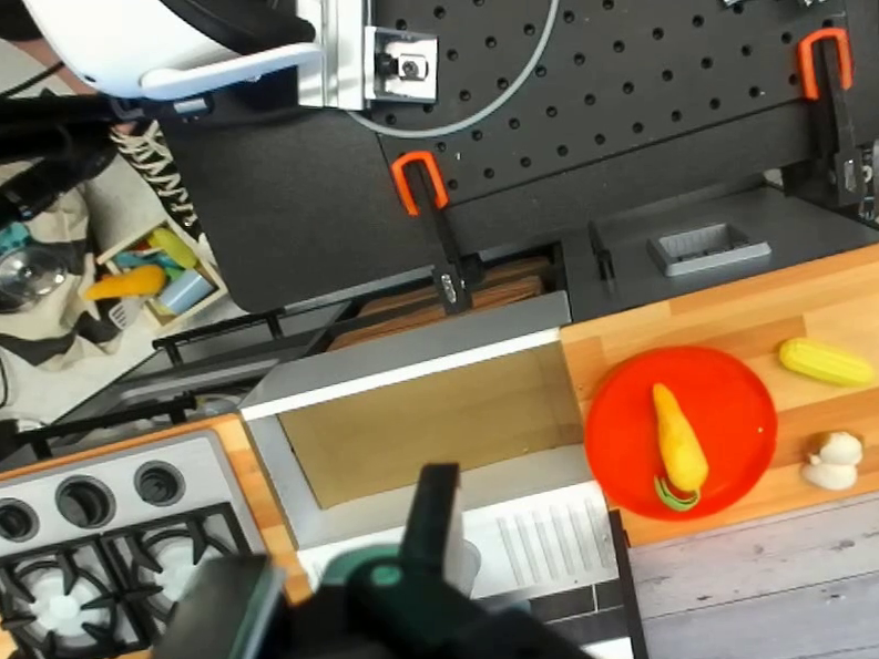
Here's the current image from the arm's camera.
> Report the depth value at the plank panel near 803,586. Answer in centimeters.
73.3 centimeters
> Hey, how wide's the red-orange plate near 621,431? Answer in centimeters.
18.4 centimeters
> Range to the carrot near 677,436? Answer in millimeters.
752 millimeters
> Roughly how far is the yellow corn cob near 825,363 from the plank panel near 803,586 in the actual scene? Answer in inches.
8.0 inches
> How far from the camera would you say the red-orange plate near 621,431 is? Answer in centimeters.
78.9 centimeters
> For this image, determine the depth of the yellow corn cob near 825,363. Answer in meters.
0.749 meters
